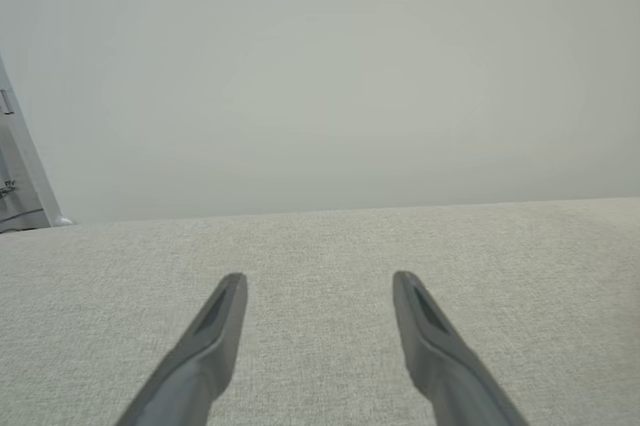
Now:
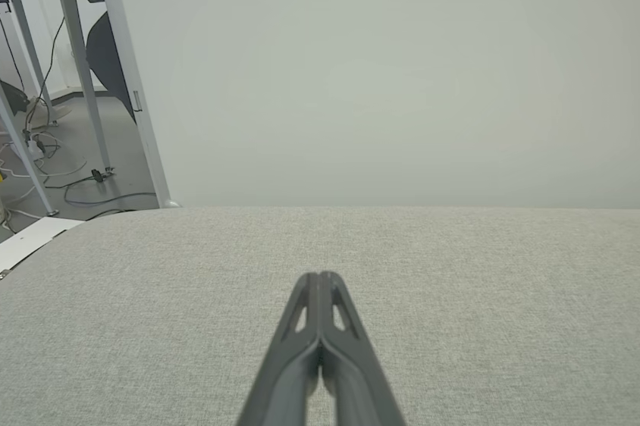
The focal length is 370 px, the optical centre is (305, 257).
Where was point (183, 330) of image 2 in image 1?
[6, 404]
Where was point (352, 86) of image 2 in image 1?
[258, 78]
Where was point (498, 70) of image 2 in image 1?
[413, 59]
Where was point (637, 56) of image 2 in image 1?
[549, 42]
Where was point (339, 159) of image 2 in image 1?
[253, 161]
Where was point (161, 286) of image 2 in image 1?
out of view
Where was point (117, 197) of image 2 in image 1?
[20, 214]
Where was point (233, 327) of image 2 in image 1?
[78, 394]
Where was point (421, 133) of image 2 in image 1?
[338, 129]
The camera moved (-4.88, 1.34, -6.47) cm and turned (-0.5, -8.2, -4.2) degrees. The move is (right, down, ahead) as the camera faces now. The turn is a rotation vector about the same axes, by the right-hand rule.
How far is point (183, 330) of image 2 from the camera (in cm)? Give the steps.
In image 1: (6, 404)
Lens distortion: too large to triangulate
Estimated depth ≈ 29.2 cm
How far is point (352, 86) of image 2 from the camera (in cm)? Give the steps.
In image 1: (258, 78)
Lens distortion: small
Corrected for the turn = (258, 78) rotated by (0.5, 8.2, 4.2) degrees = (324, 74)
Disparity in x = 324 - 352 = -28 px
Pixels from centre = 324 - 305 = 19 px
Depth = (focal length · move right - pixels from centre · move ahead) / disparity = (370 · (-4.88) - 19 · (-6.47)) / (-28) = (-1805.6 - (-122.93)) / (-28) = -1682.67 / (-28) = 60.1 cm
